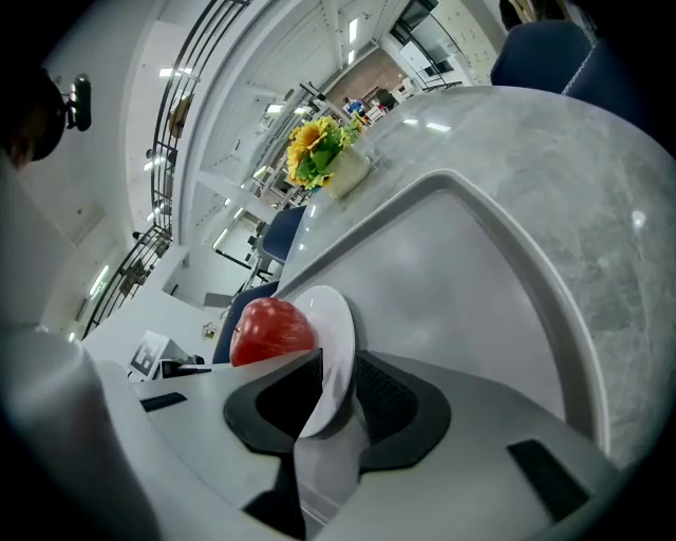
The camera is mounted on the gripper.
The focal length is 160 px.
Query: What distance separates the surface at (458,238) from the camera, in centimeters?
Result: 9.6 centimeters
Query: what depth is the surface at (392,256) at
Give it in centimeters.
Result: 14.0 centimeters
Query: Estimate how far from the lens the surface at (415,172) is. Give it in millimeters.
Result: 190 millimeters
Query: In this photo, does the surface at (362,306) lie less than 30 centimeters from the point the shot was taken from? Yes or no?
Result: Yes
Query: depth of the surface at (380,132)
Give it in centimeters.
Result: 42.6 centimeters
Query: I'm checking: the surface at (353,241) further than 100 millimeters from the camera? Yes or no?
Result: Yes
